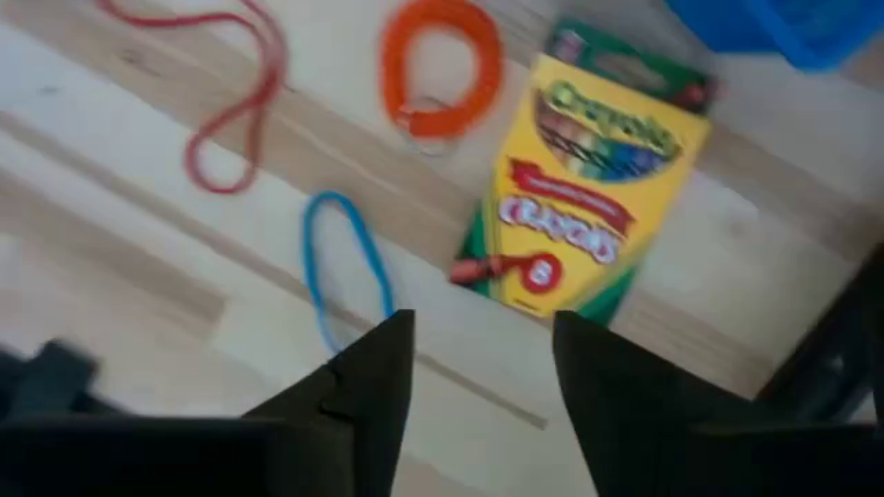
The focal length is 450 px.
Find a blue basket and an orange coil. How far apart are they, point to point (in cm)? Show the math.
Blue basket: pixel (815, 29), depth ≈ 12.5 cm
Orange coil: pixel (444, 123), depth ≈ 18.0 cm
Offset across the image ≈ 10.4 cm
Depth offset = 18.0 − 12.5 = 5.5 cm
Distance = √(offset across the image² + depth offset²) = √(10.4² + 5.5²) = 11.8 cm
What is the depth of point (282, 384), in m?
0.21
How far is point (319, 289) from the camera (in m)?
0.20
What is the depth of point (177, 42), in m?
0.18
